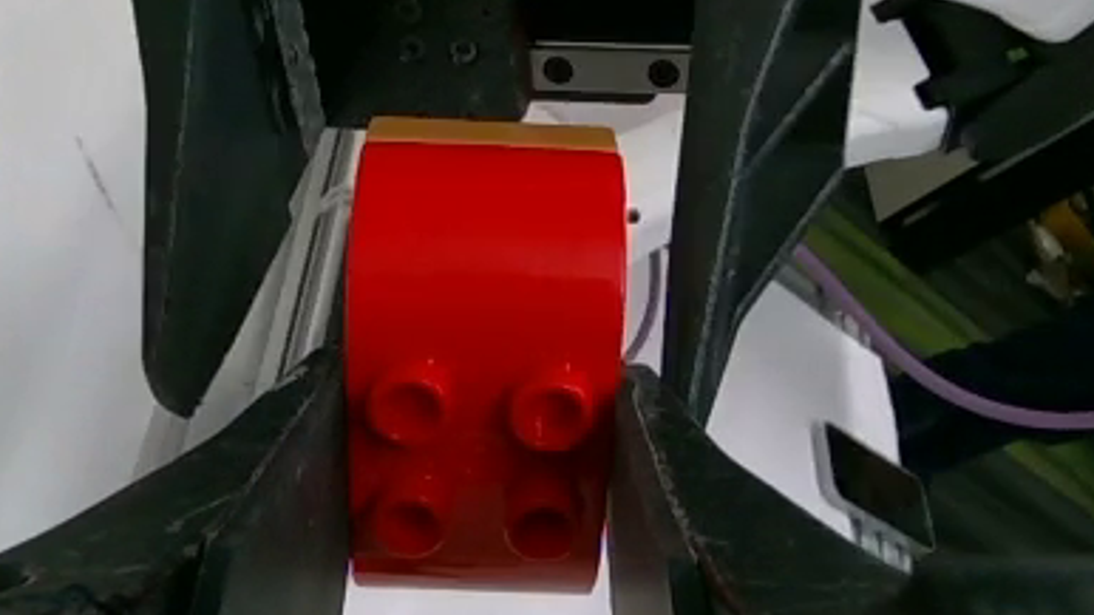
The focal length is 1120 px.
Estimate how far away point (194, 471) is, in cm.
10.0
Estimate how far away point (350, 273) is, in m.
0.128
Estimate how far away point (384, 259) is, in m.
0.128
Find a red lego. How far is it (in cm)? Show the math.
Pixel: (488, 225)
Edge pixels: (473, 584), (492, 122)
Size in pixels = √((492 − 473)² + (584 − 122)²) = 462 px
Real size ≈ 5.8 cm
Depth = focal length × real size / size in pixels = 1120 × 5.8 / 462 = 14.1 cm
